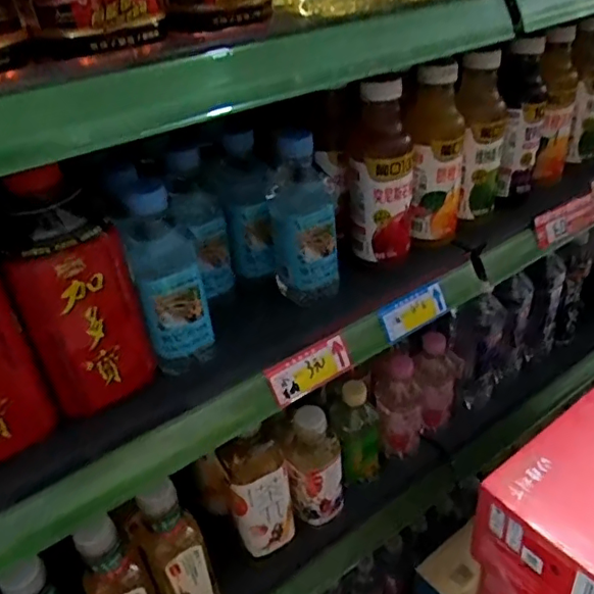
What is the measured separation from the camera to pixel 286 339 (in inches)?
22.78

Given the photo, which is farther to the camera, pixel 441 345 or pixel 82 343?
pixel 441 345

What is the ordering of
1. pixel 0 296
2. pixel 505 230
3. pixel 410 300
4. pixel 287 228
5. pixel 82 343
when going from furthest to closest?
pixel 505 230 > pixel 410 300 > pixel 287 228 > pixel 82 343 > pixel 0 296

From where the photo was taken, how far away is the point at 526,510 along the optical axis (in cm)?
64.1

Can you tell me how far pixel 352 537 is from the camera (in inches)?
34.53

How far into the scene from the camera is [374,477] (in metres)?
0.821

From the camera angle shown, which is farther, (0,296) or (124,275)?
(124,275)

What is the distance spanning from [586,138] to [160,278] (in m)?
0.643

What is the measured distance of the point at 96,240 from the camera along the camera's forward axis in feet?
1.424

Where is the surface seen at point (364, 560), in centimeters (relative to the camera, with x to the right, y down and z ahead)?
(11.0, 42.6, 94.1)

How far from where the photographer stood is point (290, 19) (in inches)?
17.26

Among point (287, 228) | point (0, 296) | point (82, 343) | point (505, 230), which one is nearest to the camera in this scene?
point (0, 296)

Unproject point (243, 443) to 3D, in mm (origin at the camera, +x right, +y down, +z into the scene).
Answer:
(-61, 166, 658)

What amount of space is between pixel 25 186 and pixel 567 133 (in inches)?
27.05

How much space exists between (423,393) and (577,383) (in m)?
0.452

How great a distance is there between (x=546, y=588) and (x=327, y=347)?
0.380 meters

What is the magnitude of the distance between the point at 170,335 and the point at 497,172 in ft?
1.439

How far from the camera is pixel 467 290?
0.660 meters

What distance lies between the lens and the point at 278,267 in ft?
1.972

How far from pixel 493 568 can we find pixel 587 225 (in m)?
0.454

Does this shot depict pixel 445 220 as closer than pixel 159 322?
No

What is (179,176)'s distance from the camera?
0.538m

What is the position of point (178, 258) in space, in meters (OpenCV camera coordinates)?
(-0.097, -0.031, 0.477)
